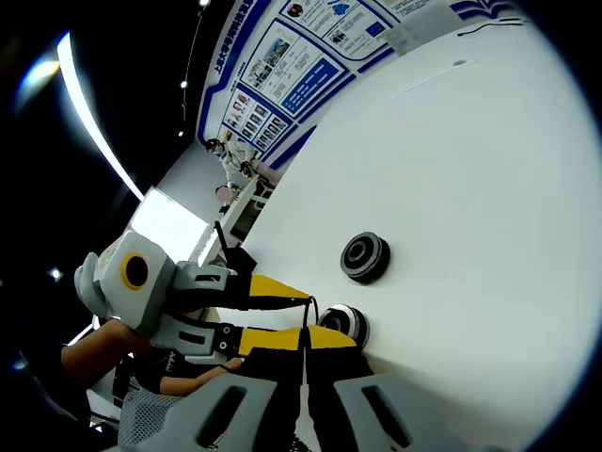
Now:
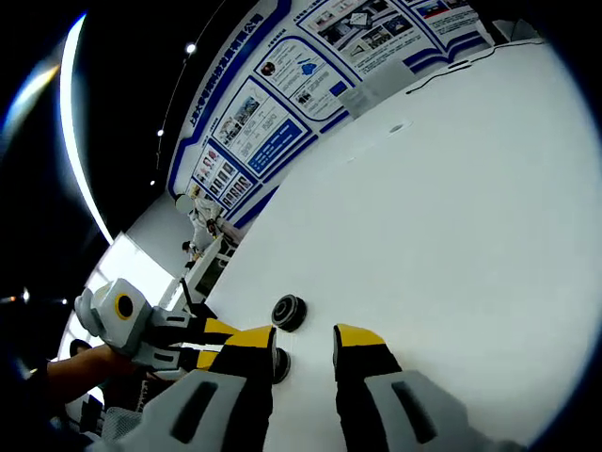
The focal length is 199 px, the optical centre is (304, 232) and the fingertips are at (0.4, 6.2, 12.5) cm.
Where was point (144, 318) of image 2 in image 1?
[164, 284]
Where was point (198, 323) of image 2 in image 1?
[240, 283]
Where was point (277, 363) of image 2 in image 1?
[357, 329]
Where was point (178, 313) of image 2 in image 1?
[210, 269]
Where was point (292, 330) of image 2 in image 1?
[371, 281]
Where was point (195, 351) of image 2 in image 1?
[236, 329]
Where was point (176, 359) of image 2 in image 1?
[209, 340]
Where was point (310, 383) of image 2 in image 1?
[399, 351]
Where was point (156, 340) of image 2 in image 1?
[183, 306]
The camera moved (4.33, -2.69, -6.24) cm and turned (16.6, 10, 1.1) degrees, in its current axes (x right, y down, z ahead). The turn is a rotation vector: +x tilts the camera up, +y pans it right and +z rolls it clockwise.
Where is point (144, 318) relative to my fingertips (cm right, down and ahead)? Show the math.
Match in image 1: (164, 284)
Lens distortion: too large to triangulate
Depth ≈ 15.0 cm
Right of the camera ≈ -17.7 cm
Down from the camera ≈ 9.4 cm
Offset = (right, down, depth) - fingertips = (-17.7, 9.4, 15.0) - (0.4, 6.2, 12.5) = (-18.1, 3.2, 2.5) cm
Between the fingers? no
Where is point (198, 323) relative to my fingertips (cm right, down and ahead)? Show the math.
Match in image 1: (240, 283)
Lens distortion: too large to triangulate
Depth ≈ 18.1 cm
Right of the camera ≈ -11.7 cm
Down from the camera ≈ 10.0 cm
Offset = (right, down, depth) - fingertips = (-11.7, 10.0, 18.1) - (0.4, 6.2, 12.5) = (-12.1, 3.8, 5.6) cm
Between the fingers? no
